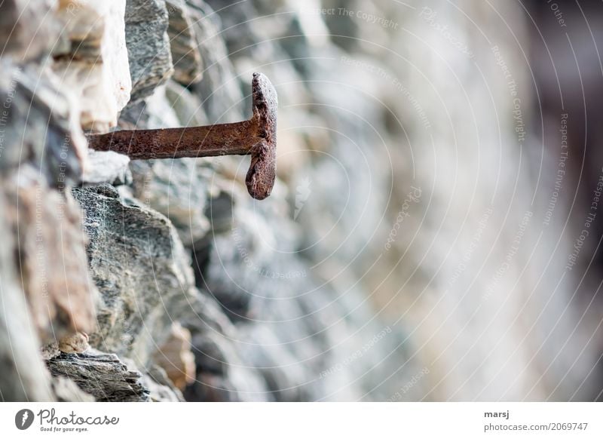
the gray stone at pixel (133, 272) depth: 49 cm
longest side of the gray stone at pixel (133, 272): 9 cm
